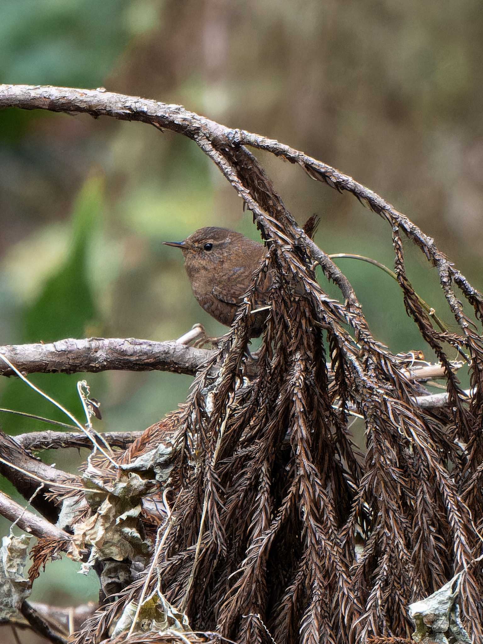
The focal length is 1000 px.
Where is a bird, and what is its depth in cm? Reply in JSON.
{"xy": [224, 272], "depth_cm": 57.0}
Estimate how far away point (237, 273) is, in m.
0.57
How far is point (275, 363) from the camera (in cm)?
37.4
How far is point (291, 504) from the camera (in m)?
0.37
